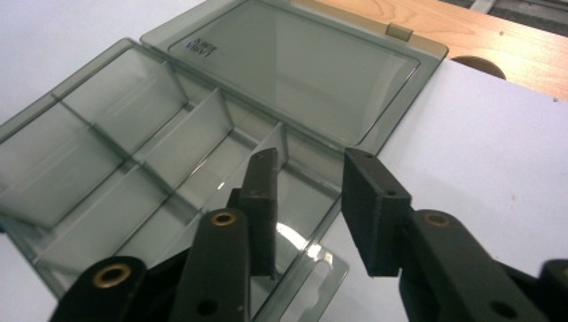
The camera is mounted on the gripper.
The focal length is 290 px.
Give the depth of the box near (168,141) relative to the camera. Measure in cm.
Roughly 16.3 cm.

Range to the surface at (512,39) in cm?
Roughly 25.7 cm.

Can you measure the box near (168,141) to the surface at (433,242) in cm?
Roughly 14.3 cm.

How much more remote from the camera is the surface at (198,19) than the surface at (387,256) in cm?
Roughly 20.1 cm.

From the surface at (338,124), how far is the surface at (512,39) in cm?
Roughly 19.2 cm.

